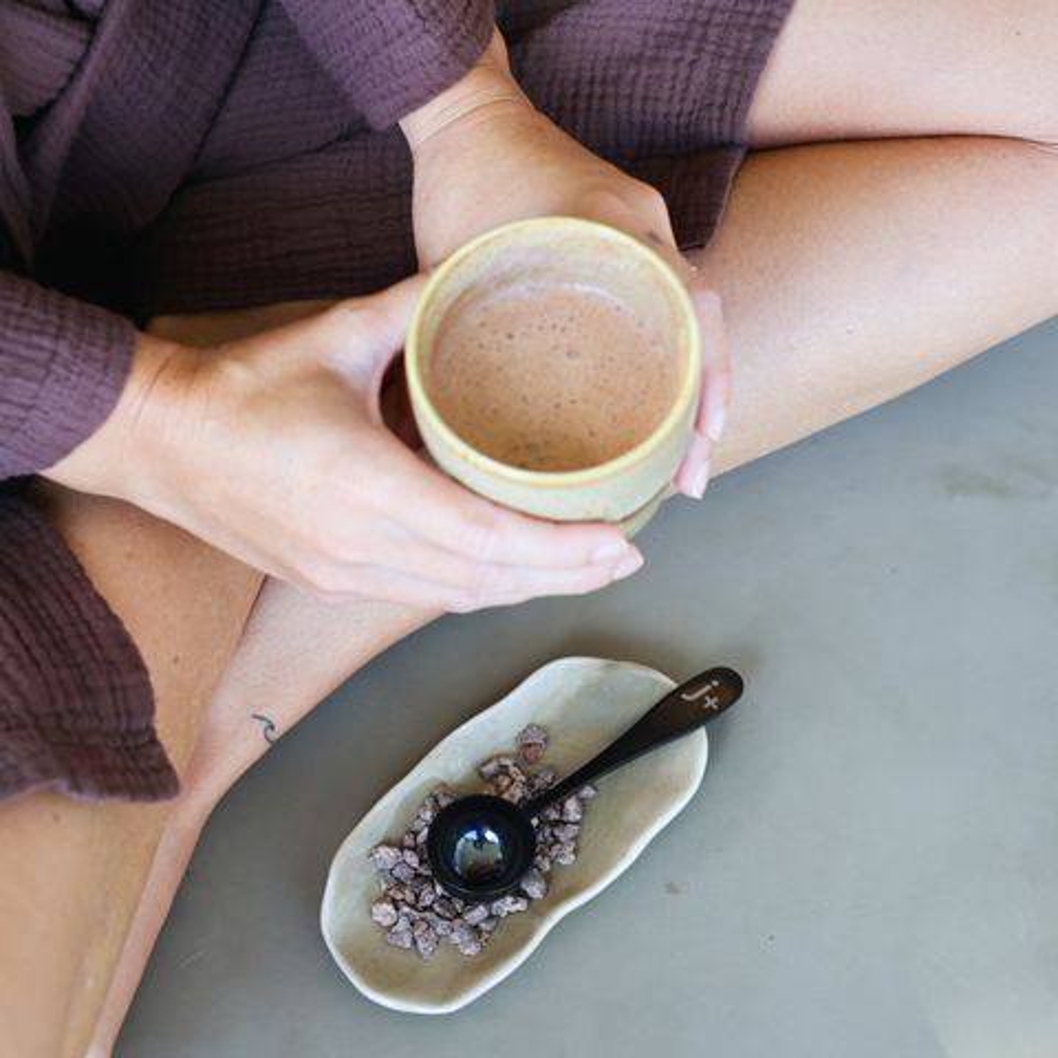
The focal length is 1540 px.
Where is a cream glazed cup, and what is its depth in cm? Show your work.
Pixel: (587, 272)
Edges: (530, 221), (602, 521)
Size in the image = sqrt((602 - 530)^2 + (521 - 221)^2) = 309 px
True size ≈ 8.5 cm
Distance = focal length * true size / size in the image = 1540 * 8.5 / 309 = 42.4 cm
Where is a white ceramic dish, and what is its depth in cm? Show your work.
Pixel: (600, 847)
Edges: (353, 979), (671, 684)
Size in the image = sqrt((671 - 353)^2 + (979 - 684)^2) = 434 px
True size ≈ 17.4 cm
Distance = focal length * true size / size in the image = 1540 * 17.4 / 434 = 61.7 cm
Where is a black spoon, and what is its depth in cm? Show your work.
Pixel: (508, 832)
Edges: (435, 878), (737, 673)
Size in the image = sqrt((737 - 435)^2 + (878 - 673)^2) = 365 px
True size ≈ 14.3 cm
Distance = focal length * true size / size in the image = 1540 * 14.3 / 365 = 60.3 cm
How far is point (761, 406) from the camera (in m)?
0.649
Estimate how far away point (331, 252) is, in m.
0.604
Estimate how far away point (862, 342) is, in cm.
63.6
